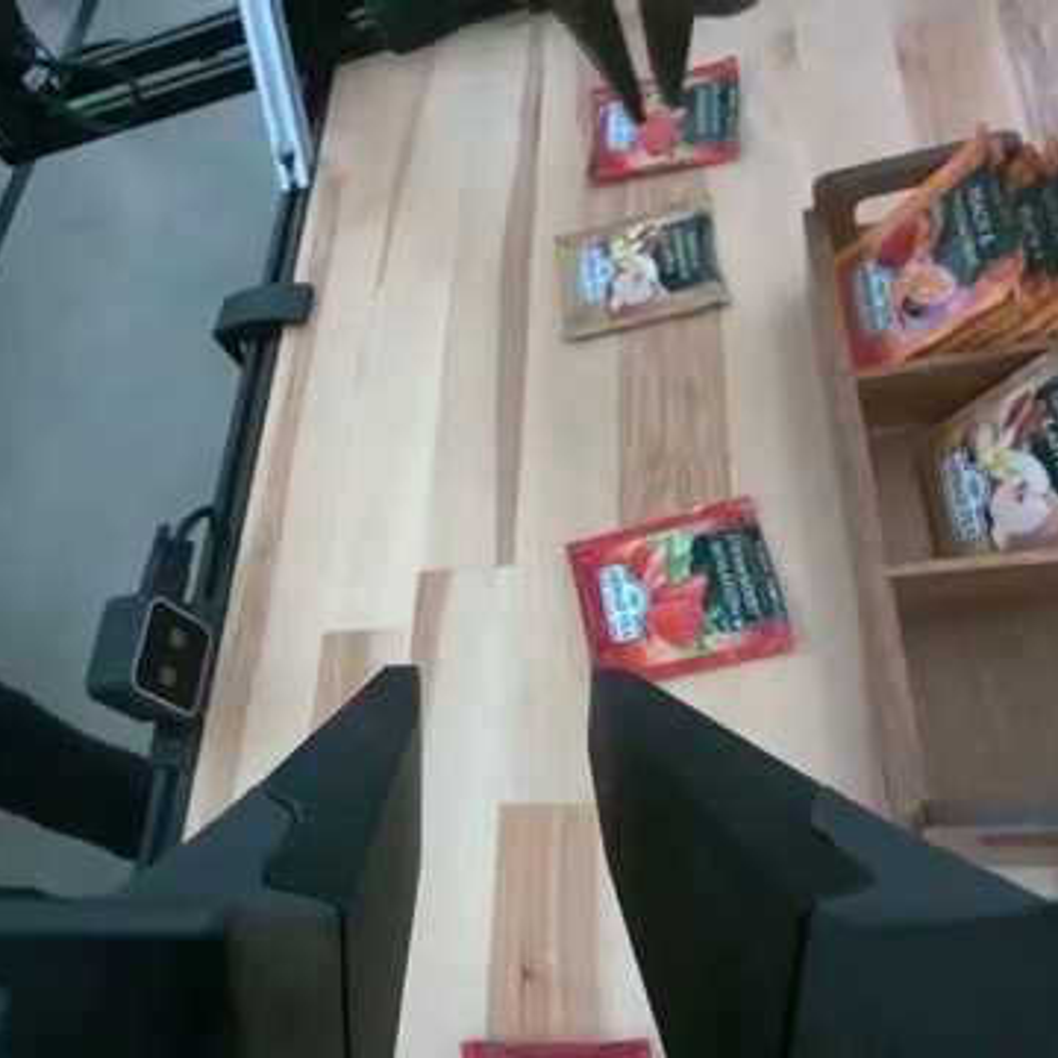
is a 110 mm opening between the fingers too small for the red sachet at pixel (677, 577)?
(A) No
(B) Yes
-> A
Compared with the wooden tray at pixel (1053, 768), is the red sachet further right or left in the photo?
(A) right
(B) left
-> B
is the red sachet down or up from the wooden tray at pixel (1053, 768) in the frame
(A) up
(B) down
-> A
